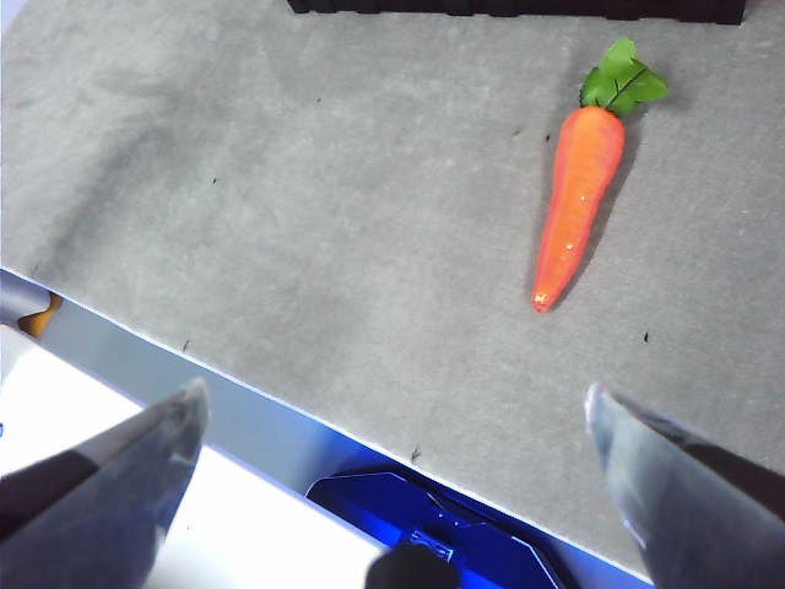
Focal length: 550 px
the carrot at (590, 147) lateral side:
Right.
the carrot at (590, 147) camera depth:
35.8 cm.
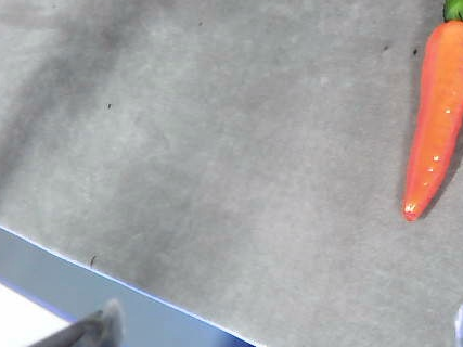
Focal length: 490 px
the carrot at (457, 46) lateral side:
Right.
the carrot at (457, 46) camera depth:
33.2 cm.
